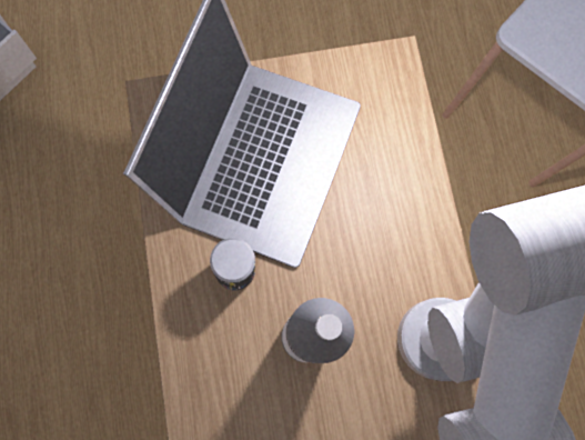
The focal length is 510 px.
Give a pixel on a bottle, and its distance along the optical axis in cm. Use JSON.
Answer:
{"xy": [318, 331], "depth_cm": 61.2}

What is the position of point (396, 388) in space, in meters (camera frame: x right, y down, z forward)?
(0.181, 0.294, 0.901)

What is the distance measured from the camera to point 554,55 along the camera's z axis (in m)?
1.493

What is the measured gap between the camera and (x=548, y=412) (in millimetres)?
571

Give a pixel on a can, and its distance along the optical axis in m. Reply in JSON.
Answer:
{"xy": [233, 263], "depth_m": 0.829}

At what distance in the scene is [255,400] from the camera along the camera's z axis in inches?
34.57

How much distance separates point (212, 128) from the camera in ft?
3.127

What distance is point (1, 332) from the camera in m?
1.632

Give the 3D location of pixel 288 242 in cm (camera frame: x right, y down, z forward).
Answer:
(-1.0, 4.2, 94.5)

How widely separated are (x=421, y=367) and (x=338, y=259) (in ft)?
0.770

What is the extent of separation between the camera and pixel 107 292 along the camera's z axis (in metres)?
1.693

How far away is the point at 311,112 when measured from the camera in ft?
3.331

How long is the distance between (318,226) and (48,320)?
115.7 cm

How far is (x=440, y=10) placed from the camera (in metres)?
2.053

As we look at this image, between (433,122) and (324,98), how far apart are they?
21.4cm
